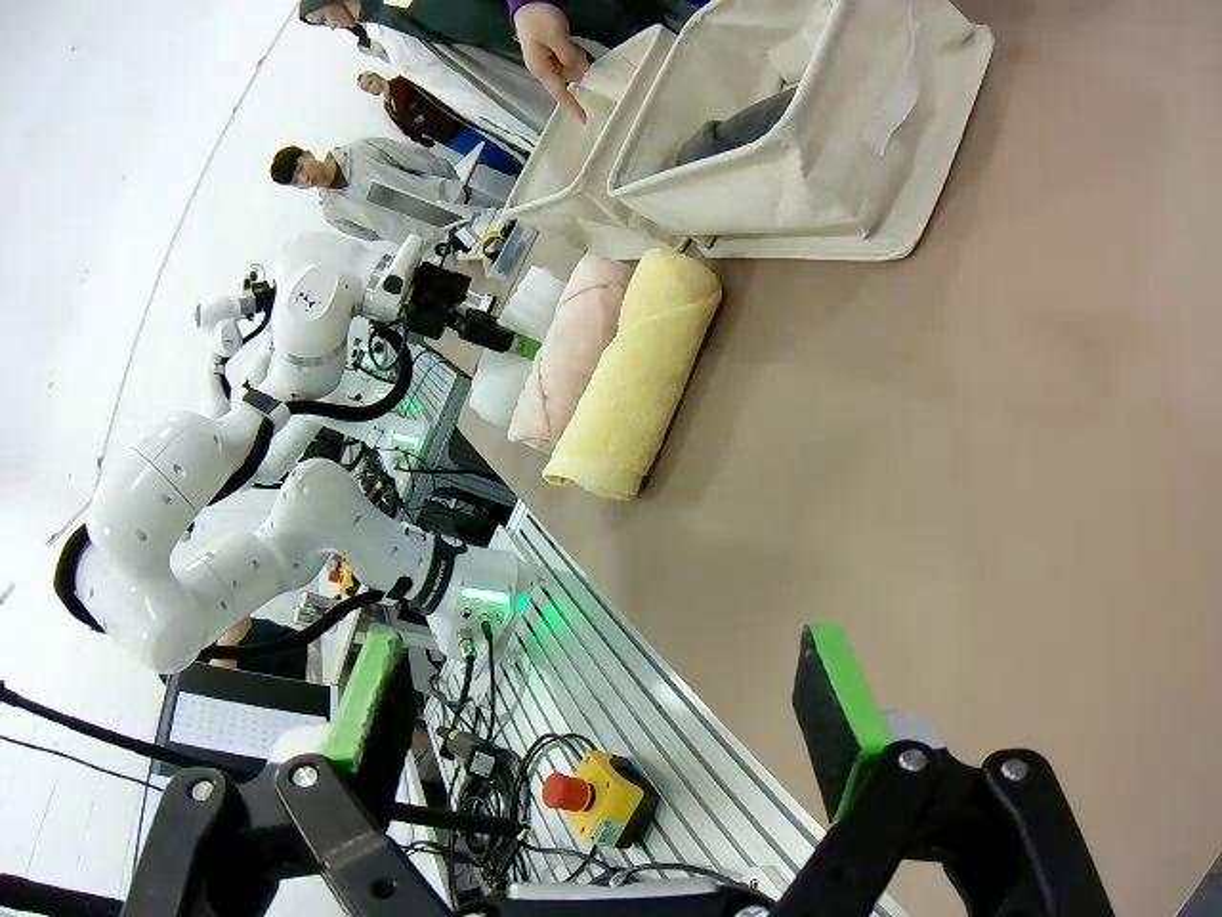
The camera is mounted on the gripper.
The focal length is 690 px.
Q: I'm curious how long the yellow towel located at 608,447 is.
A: 20.8 cm
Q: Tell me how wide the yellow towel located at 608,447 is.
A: 7.2 cm
